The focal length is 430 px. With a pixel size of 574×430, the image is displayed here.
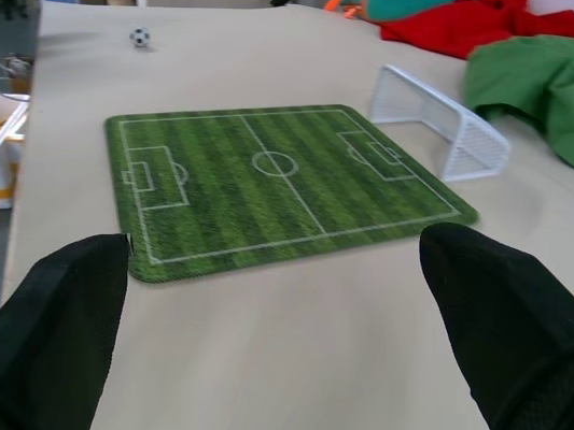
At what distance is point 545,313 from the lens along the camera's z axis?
66 millimetres

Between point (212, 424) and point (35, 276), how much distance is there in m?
0.117

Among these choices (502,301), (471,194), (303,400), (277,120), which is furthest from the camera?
(277,120)

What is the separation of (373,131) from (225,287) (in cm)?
23.7

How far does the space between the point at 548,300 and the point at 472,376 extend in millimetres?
24

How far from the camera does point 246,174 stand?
0.308 metres

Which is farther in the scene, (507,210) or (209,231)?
(507,210)

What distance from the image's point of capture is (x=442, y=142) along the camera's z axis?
0.399 meters

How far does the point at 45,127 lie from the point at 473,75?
0.446m

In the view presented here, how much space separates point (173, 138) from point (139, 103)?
7.8cm

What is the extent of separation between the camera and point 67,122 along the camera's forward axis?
0.342 m

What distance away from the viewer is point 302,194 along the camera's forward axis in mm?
297

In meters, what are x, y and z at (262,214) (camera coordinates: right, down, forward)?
(-0.016, 0.000, 0.271)

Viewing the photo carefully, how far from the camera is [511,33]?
2.355ft

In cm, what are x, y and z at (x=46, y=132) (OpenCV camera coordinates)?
(-18.9, -6.5, 32.3)

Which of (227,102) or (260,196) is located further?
(227,102)

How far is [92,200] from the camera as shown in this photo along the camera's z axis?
0.263 meters

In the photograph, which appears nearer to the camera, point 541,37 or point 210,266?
point 210,266

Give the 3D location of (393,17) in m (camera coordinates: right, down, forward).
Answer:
(0.183, -0.342, 0.746)

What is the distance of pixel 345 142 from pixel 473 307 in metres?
0.301

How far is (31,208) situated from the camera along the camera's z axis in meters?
0.249

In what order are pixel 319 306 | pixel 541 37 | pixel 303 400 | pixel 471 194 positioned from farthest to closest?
pixel 541 37 → pixel 471 194 → pixel 319 306 → pixel 303 400

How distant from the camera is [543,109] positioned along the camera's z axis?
1.490ft
